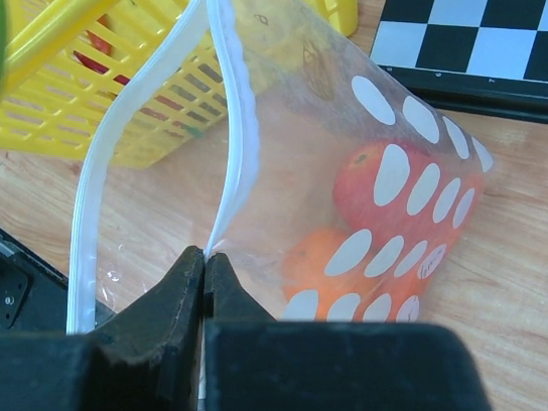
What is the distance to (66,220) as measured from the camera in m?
0.486

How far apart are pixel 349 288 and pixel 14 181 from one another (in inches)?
19.34

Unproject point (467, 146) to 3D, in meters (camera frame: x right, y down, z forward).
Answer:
(0.126, -0.039, 0.301)

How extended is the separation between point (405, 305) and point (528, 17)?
0.716ft

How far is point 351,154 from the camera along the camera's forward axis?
0.622ft

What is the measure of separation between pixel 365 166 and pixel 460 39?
19.5 centimetres

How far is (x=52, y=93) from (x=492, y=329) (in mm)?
346

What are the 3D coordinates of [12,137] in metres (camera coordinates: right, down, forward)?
(-0.185, -0.048, 0.286)

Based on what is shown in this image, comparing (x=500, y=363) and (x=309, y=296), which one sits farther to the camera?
(x=500, y=363)

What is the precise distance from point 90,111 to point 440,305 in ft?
0.991

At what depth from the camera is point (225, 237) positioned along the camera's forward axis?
0.454ft

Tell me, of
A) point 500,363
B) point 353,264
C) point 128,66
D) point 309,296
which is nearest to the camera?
point 309,296

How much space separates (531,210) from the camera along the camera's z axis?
13.20 inches

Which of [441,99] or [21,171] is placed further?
[21,171]

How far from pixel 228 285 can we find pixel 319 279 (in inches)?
3.61

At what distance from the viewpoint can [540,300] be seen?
325mm

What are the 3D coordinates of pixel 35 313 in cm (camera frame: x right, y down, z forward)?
(-28.0, 12.8, 47.7)

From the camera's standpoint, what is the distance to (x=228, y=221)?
138mm

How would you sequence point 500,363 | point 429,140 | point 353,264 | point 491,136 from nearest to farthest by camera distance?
1. point 353,264
2. point 429,140
3. point 500,363
4. point 491,136

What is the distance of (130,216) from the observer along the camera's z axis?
17.90 inches

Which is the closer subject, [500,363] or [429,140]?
[429,140]

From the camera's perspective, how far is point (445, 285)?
34.6 centimetres

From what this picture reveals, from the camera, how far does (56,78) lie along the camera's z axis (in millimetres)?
250
